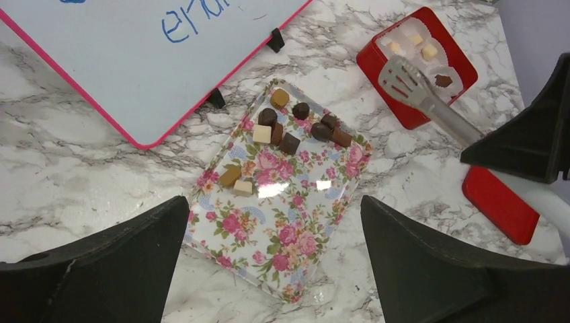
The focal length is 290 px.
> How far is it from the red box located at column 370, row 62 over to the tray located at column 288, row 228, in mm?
It's about 334mm.
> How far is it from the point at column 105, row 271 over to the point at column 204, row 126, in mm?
It's about 375mm.
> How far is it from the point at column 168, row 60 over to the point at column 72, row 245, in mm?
It's about 328mm.
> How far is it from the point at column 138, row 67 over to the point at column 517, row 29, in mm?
It's about 888mm.
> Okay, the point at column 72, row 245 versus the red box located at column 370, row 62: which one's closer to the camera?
It looks like the point at column 72, row 245 is nearer.
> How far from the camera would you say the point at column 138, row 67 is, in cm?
It's roughly 33.7cm from the lens.
